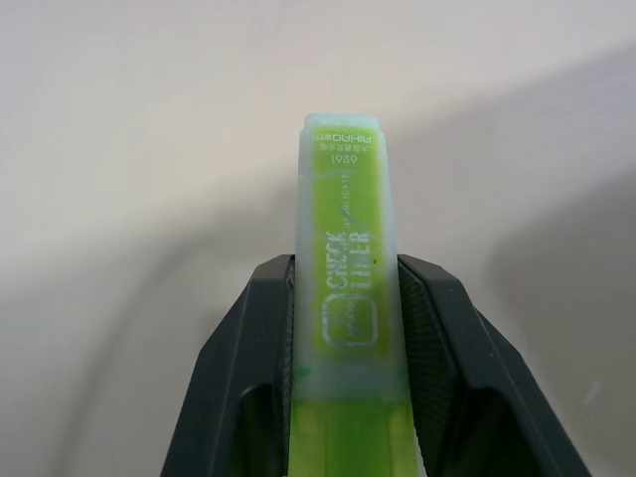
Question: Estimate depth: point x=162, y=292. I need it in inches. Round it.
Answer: 5 in.

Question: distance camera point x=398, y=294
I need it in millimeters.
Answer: 83 mm.

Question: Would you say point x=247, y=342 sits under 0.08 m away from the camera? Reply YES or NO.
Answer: YES.

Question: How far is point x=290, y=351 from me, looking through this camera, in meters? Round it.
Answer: 0.07 m.

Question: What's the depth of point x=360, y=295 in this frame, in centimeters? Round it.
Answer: 8 cm.

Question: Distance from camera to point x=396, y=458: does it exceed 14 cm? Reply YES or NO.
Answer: NO.

